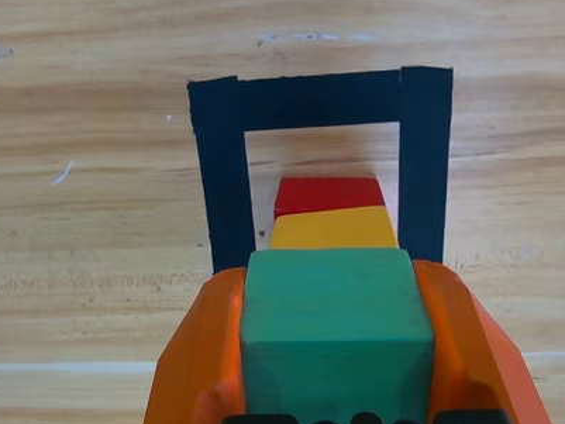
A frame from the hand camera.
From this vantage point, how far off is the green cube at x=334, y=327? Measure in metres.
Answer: That's 0.114 metres.
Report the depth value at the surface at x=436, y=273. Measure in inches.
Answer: Roughly 5.0 inches.
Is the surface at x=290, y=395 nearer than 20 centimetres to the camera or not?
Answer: Yes.
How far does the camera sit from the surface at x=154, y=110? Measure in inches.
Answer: Its depth is about 8.9 inches.
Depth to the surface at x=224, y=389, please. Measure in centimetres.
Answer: That's 9.7 centimetres.
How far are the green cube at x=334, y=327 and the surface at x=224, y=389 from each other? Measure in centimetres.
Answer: About 2.8 centimetres, straight-line.
